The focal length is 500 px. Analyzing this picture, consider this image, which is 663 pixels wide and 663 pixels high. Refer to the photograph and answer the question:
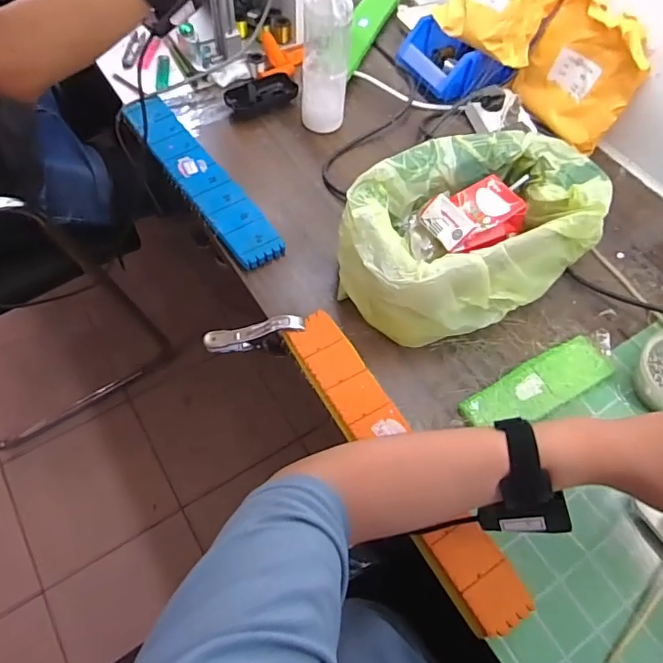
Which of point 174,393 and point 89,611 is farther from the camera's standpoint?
point 174,393

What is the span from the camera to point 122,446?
1165 millimetres

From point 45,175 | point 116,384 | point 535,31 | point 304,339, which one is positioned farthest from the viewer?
point 116,384

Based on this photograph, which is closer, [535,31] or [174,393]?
[535,31]

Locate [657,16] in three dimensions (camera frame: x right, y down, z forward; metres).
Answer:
(0.408, -0.395, 0.626)

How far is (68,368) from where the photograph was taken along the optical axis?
1.30 metres

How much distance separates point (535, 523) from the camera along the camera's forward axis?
1.305 feet

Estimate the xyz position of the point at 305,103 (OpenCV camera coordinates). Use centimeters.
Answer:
(-3.8, -32.9, 72.3)

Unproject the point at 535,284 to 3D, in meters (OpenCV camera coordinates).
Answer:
(0.232, -0.054, 0.570)

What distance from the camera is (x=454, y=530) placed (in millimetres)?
447

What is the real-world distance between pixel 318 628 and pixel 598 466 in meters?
0.22

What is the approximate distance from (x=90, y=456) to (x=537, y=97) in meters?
1.15

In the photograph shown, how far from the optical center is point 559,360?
553mm

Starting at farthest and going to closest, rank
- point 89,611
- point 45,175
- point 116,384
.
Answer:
point 116,384 → point 89,611 → point 45,175

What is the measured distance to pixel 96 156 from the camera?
853mm

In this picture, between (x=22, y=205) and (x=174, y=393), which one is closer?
(x=22, y=205)

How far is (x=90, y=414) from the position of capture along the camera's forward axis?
3.895ft

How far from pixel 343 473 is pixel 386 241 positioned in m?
0.25

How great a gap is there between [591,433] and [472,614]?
19.0 centimetres

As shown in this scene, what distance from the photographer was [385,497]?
0.38 meters

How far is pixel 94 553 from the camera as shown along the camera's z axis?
1045 mm

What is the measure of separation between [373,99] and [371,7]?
0.23 metres

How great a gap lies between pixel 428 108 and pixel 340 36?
0.20 m
